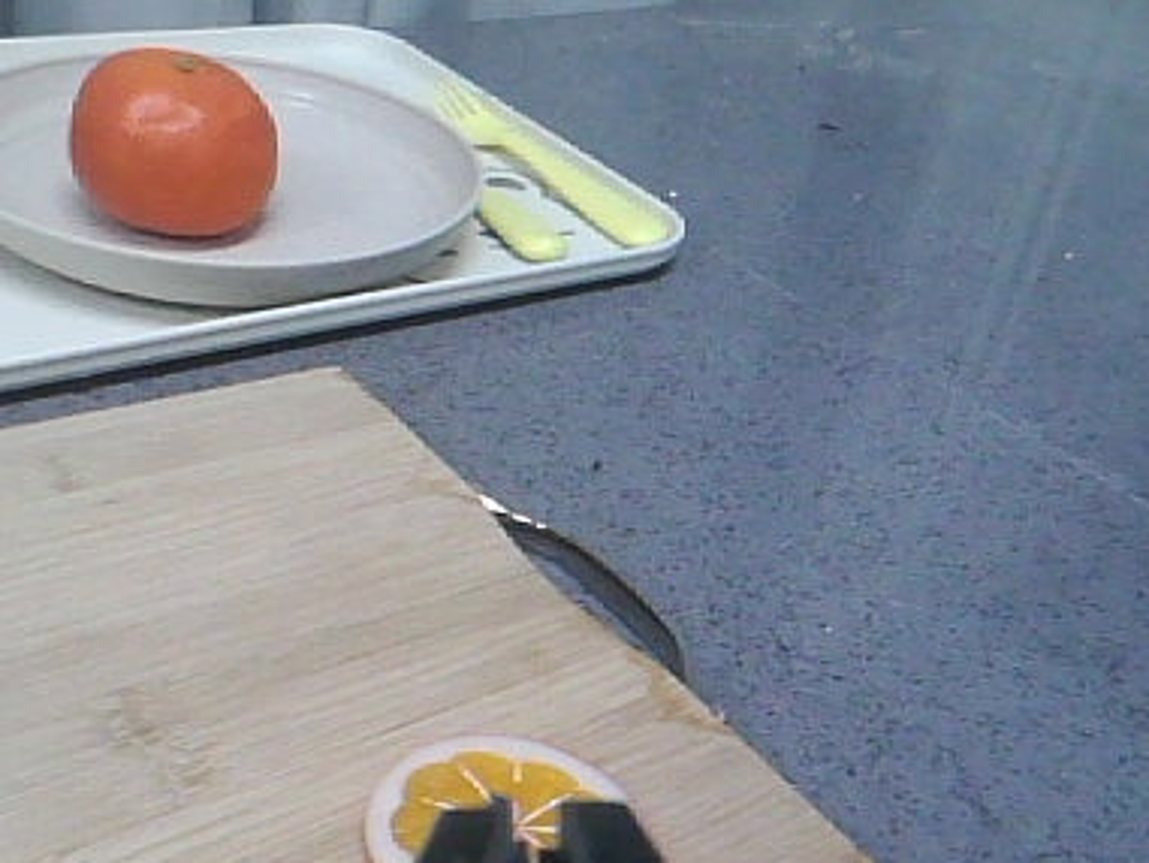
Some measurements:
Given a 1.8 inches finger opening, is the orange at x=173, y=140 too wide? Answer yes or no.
yes
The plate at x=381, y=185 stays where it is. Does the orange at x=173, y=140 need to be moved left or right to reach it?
right
